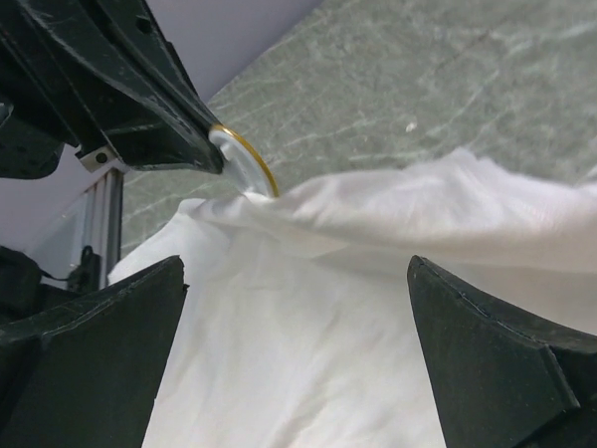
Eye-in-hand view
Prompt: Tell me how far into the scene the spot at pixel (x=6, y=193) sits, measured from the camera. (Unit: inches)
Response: 28.5 in

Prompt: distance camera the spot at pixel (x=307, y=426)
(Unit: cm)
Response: 29.9 cm

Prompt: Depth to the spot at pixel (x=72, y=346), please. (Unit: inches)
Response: 3.2 in

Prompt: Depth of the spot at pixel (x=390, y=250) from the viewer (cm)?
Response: 32.7 cm

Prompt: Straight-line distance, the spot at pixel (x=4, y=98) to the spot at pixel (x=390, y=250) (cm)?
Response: 29.7 cm

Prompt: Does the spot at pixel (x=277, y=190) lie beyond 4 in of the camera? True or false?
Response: true

